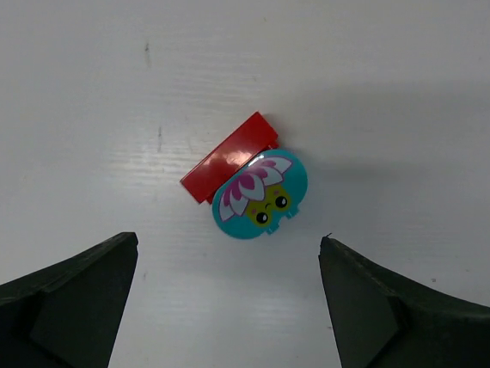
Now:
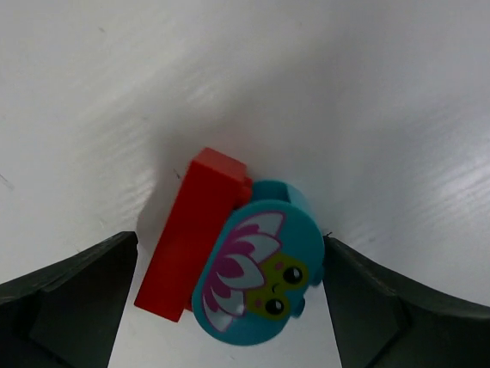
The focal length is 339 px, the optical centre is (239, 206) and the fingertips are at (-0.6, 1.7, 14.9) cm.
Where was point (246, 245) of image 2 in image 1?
[263, 172]
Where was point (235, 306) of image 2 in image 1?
[239, 207]
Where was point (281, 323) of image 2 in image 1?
[260, 230]
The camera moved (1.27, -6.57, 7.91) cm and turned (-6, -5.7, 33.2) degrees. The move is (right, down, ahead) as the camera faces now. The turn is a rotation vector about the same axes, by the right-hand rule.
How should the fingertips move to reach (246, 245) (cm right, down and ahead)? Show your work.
In image 1: (263, 172)
Lens distortion: small
Without the rotation = (263, 172) rotated by (6, 5.7, -33.2) degrees = (263, 120)
Shift in y = 120 - 245 = -125 px
Pixels from centre = 120 - 206 = -86 px
Depth = (focal length · move down - pixels from centre · move ahead) / shift = (339 · (-6.57) - (-86) · 7.91) / (-125) = (-2227.23 - (-680.26)) / (-125) = -1546.97 / (-125) = 12.4 cm
Right of the camera = (x - centre x) · depth / focal length = (246 - 239) · 12.4 / 339 = 0.3 cm
Down from the camera = (y - centre y) · depth / focal length = (245 - 206) · 12.4 / 339 = 1.4 cm
From the fingertips = (right, down, depth) - fingertips = (0.3, 1.4, 12.4) - (-0.6, 1.7, 14.9) = (0.9, -0.3, -2.5) cm
Between the fingers? no
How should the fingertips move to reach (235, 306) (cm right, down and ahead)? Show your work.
In image 1: (239, 207)
Lens distortion: small
Without the rotation = (239, 207) rotated by (6, 5.7, -33.2) degrees = (262, 163)
Shift in y = 163 - 306 = -143 px
Pixels from centre = 163 - 206 = -43 px
Depth = (focal length · move down - pixels from centre · move ahead) / shift = (339 · (-6.57) - (-43) · 7.91) / (-143) = (-2227.23 - (-340.13)) / (-143) = -1887.1 / (-143) = 13.2 cm
Right of the camera = (x - centre x) · depth / focal length = (235 - 239) · 13.2 / 339 = -0.2 cm
Down from the camera = (y - centre y) · depth / focal length = (306 - 206) · 13.2 / 339 = 3.9 cm
From the fingertips = (right, down, depth) - fingertips = (-0.2, 3.9, 13.2) - (-0.6, 1.7, 14.9) = (0.4, 2.2, -1.7) cm
Between the fingers? maybe
